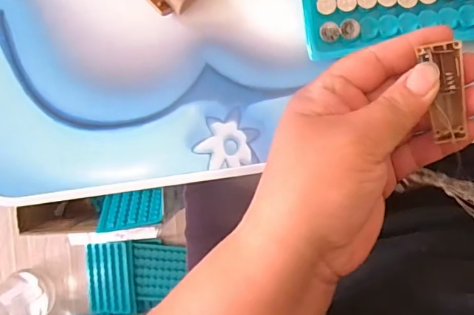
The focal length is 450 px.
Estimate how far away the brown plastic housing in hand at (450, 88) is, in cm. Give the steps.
Endpoints: (438, 43), (453, 141)
Actual span ~ 4.9 cm
Span in pixels = sqrt((453 - 438)**2 + (141 - 43)**2) = 99 px
Depth = focal length * actual span / span in pixels = 450 * 4.9 / 99 = 22.3 cm
